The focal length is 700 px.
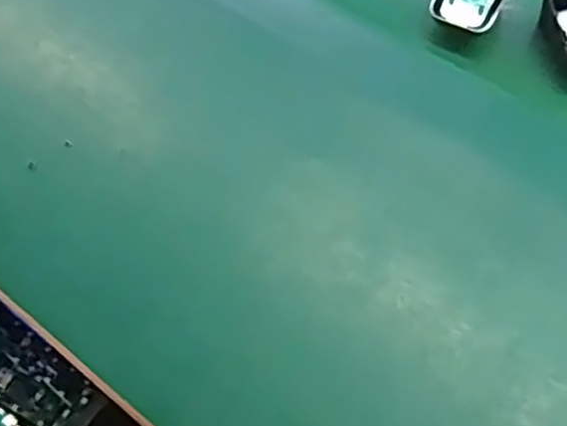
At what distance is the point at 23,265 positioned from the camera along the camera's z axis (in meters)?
0.412

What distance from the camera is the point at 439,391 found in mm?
372

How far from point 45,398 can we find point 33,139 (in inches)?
7.13

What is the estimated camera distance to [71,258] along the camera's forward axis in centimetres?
41.5

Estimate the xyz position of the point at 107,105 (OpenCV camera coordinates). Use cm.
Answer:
(-11.8, -7.3, 46.6)

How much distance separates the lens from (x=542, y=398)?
0.368 metres

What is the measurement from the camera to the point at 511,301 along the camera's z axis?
393 millimetres

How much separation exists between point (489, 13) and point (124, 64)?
0.818ft

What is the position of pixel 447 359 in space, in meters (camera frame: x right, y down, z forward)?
(0.087, 0.078, 0.379)

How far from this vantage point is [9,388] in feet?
1.607

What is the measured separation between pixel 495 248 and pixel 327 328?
0.110 m

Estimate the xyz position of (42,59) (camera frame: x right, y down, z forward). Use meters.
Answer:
(-0.171, -0.109, 0.488)

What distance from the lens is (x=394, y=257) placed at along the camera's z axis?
41.4 centimetres

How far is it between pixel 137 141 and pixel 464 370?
24.1 cm

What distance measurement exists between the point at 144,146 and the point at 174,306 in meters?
0.110

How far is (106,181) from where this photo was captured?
43.9 centimetres

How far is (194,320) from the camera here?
39.7 cm
